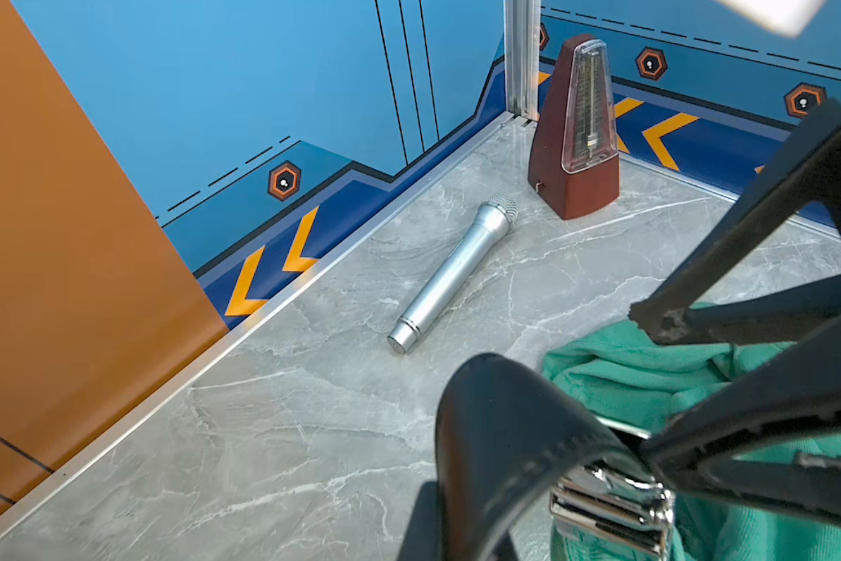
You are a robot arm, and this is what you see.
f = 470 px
### Is the brown metronome less wide than 5.2 cm? Write 1 for yes and 0 for no.
0

### In the camera's frame, what displacement brings the brown metronome at 574,151 to where the silver microphone at 494,216 is? Give left/right, up/down and forward/back. (Unit: cm) Round it.
10 cm to the left, 8 cm down, 0 cm back

